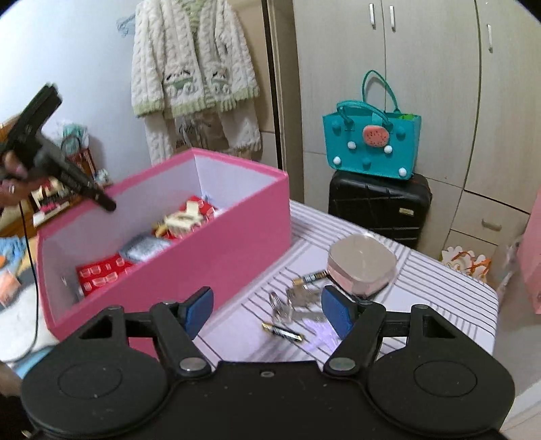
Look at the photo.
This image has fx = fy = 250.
Quick one: depth of the point at 110,346?
A. 3.0 cm
B. 5.6 cm
B.
Find the depth of the knitted cardigan at 193,71.
A. 39.8 cm
B. 18.7 cm
C. 84.8 cm
C.
Of the two, the rounded pink-and-grey case at 362,264 and the black suitcase at 379,206, which one is farther back?
A. the black suitcase
B. the rounded pink-and-grey case
A.
How far do you reckon the black suitcase at 379,206 is from the knitted cardigan at 193,71?
A. 47.7 cm
B. 89.0 cm
B.
Compare the point at 346,121 with the point at 320,108: which one is closer to the camera?
A. the point at 320,108
B. the point at 346,121
B.
Please tell me the depth of the point at 174,233 as seen from the camera.
A. 17.9 cm
B. 36.5 cm
B.
Checking: how far is the point at 346,121 from the rounded pink-and-grey case at 362,264?
A. 102.1 cm
B. 59.7 cm
B.
depth from camera for the point at 261,72
A. 59.3 cm
B. 104.2 cm
C. 322.1 cm
D. 183.2 cm
B.
